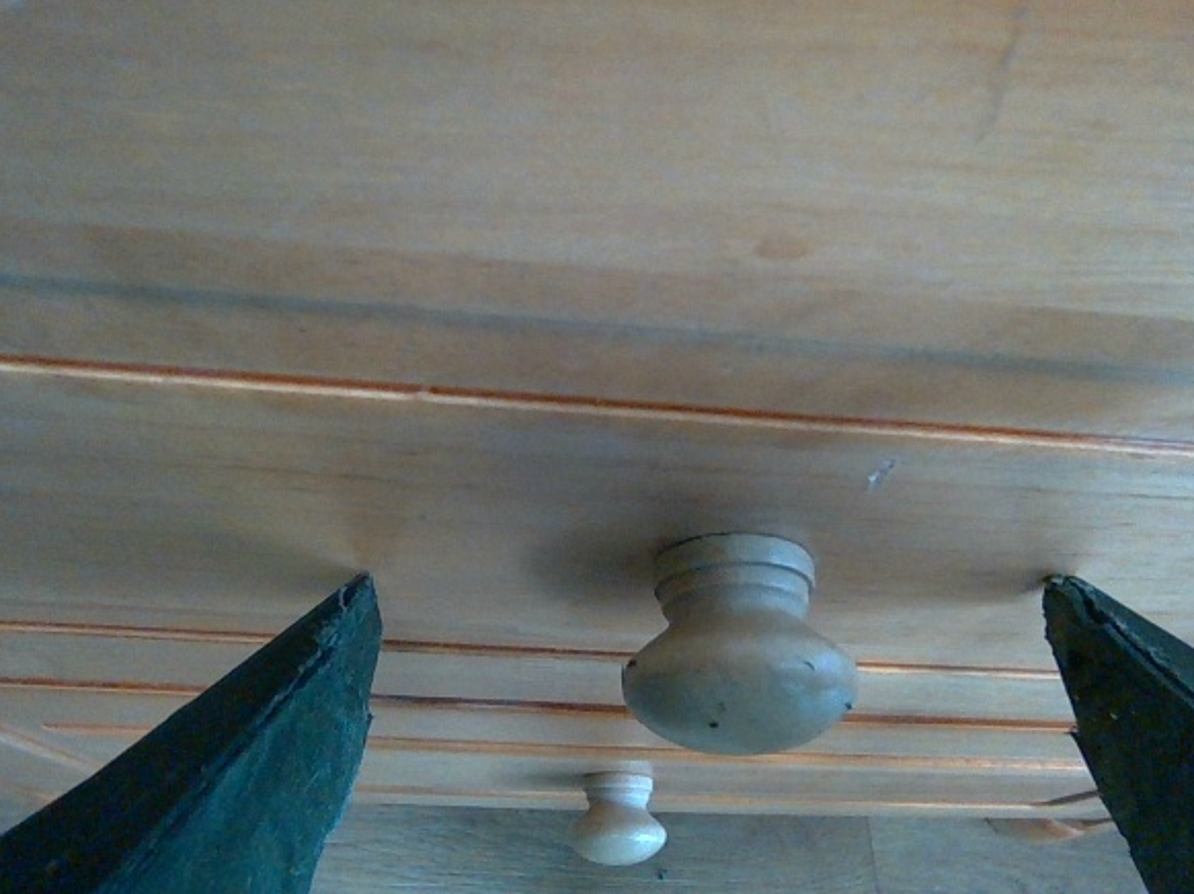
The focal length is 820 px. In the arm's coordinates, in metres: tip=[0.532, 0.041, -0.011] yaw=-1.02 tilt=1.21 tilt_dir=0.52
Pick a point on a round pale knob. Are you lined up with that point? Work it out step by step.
Round pale knob: pixel (618, 833)
Spot straight below the gripper: (698, 595)
Error right in the image ≈ 0.000 m
Error up in the image ≈ 0.004 m
Image right, in the arm's axes = (cos(yaw), sin(yaw)) = (cos(-1.02), sin(-1.02)) = (0.523, -0.852)
Image up, in the arm's axes = (-sin(yaw), cos(yaw)) = (0.852, 0.523)
Move = error right * image right + error up * image up = 0.000 * (0.523, -0.852) + 0.004 * (0.852, 0.523) = (0.003, 0.002) m
New position = tip + move = (0.532, 0.041) + (0.003, 0.002) = (0.535, 0.043) m
Distance to move = sqrt(0.003^2 + 0.002^2) = 0.004 m
Lined up (within 0.02 m)? 0.004 < 0.02, so yes
